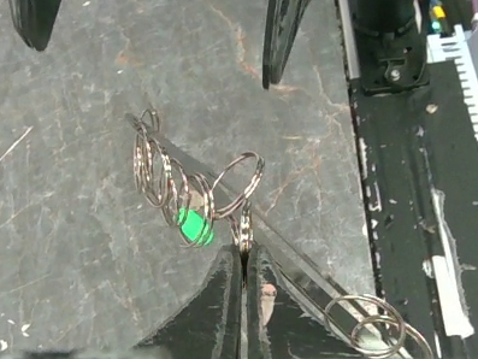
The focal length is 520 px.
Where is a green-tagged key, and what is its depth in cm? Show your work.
Position in the image: (195, 229)
Opposite edges: (179, 212), (210, 243)
Size in the image = √((210 - 179)² + (243 - 212)²) = 44 px
Actual size ≈ 4.3 cm
Distance = focal length · actual size / size in the image = 520 · 4.3 / 44 = 50.8 cm
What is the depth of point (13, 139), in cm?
60.8
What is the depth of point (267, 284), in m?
0.114
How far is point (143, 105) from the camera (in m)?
0.600
